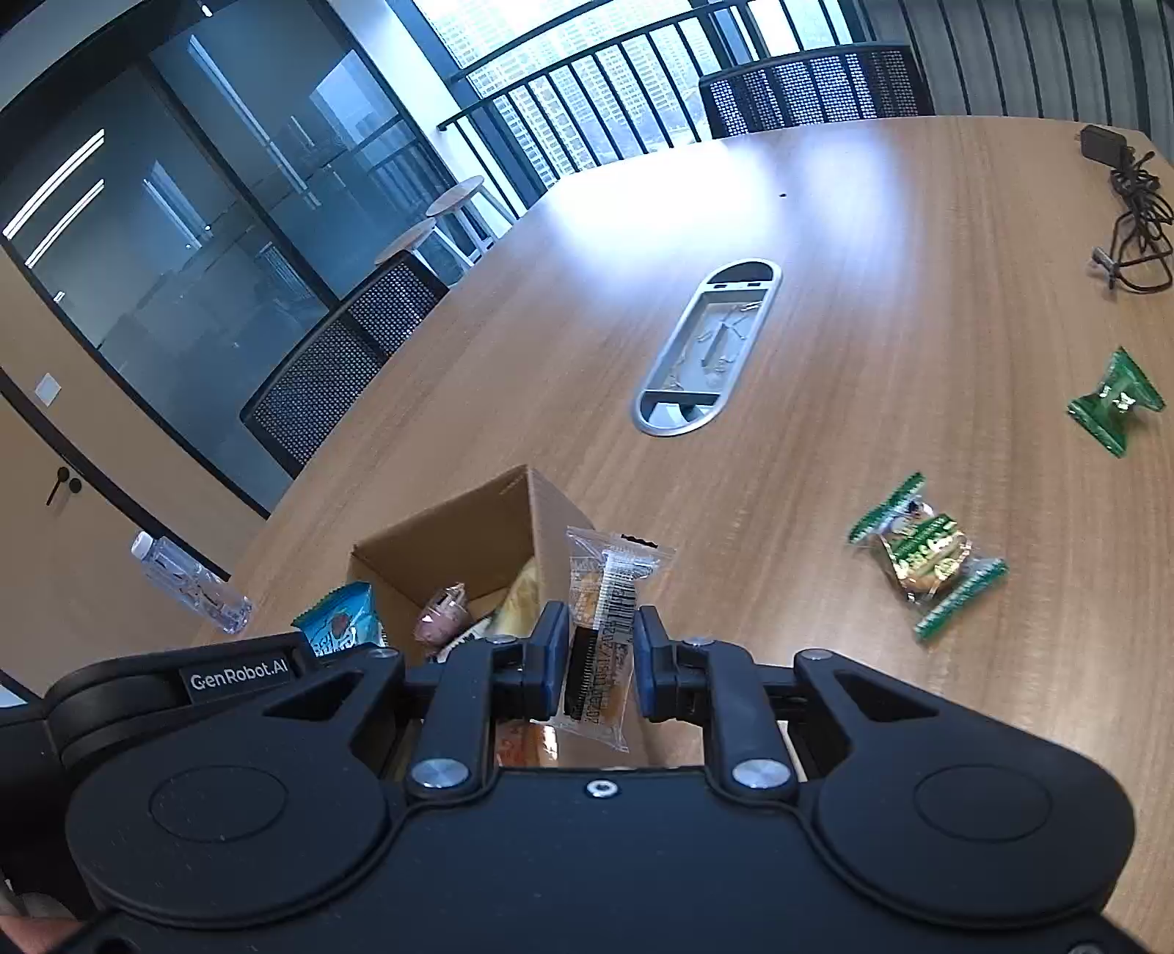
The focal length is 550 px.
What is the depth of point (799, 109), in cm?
81.0
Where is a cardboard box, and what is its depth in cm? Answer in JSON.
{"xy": [483, 534], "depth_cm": 36.0}
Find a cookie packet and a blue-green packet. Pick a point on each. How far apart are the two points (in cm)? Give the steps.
Cookie packet: pixel (609, 564), depth ~ 13.6 cm
Blue-green packet: pixel (344, 621), depth ~ 21.3 cm
Difference across the image ~ 11.9 cm
Depth difference = 21.3 - 13.6 = 7.7 cm
Distance = sqrt(difference across the image**2 + depth difference**2) = sqrt(11.9**2 + 7.7**2) = 14.2 cm
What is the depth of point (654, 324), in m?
0.54
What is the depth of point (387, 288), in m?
0.91
